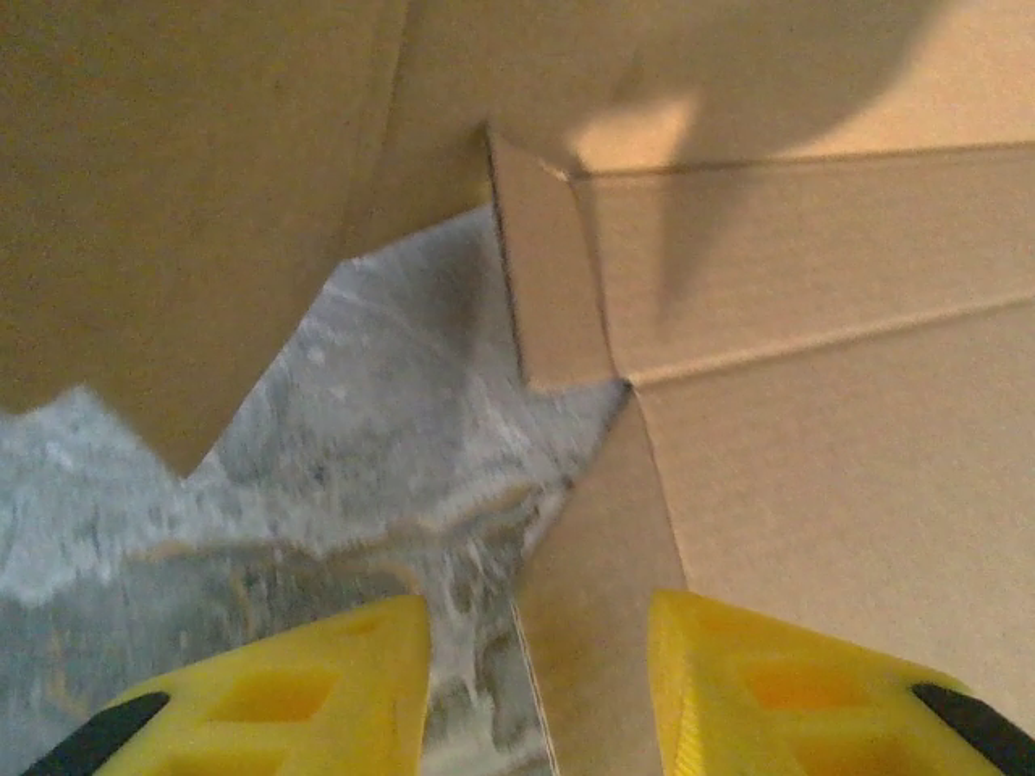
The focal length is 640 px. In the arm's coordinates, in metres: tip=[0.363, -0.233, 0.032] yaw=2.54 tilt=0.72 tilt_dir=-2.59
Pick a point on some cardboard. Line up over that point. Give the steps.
Cardboard: pixel (814, 307)
Going straight down, the gripper lands at: (506, 614)
Error right in the image ≈ 0.069 m
Error up in the image ≈ 0.059 m
Image right, in the arm's axes = (cos(yaw), sin(yaw)) = (cos(2.54), sin(2.54)) = (-0.824, 0.566)
Image up, in the arm's axes = (-sin(yaw), cos(yaw)) = (-0.566, -0.824)
Move = error right × image right + error up × image up = 0.069 × (-0.824, 0.566) + 0.059 × (-0.566, -0.824) = (-0.090, -0.010) m
New position = tip + move = (0.363, -0.233) + (-0.090, -0.010) = (0.273, -0.243) m
Distance to move = √((-0.090)² + (-0.010)²) = 0.091 m
Lined up already (within 0.02 m)? 0.091 ≥ 0.02, so no
